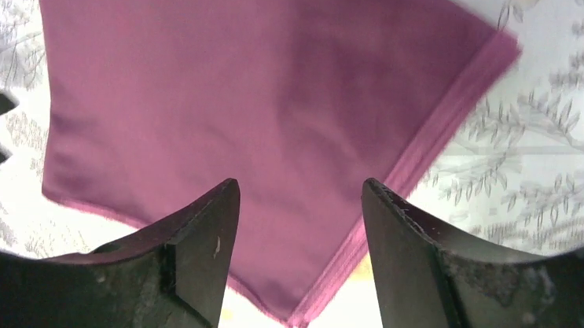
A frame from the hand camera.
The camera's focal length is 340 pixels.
lateral delta fingertips to the cloth at x=274, y=68
=> left 1.4 centimeters
What's the camera's distance to the cloth at x=274, y=68?
A. 8.9 centimeters B. 18.0 centimeters
=> B.
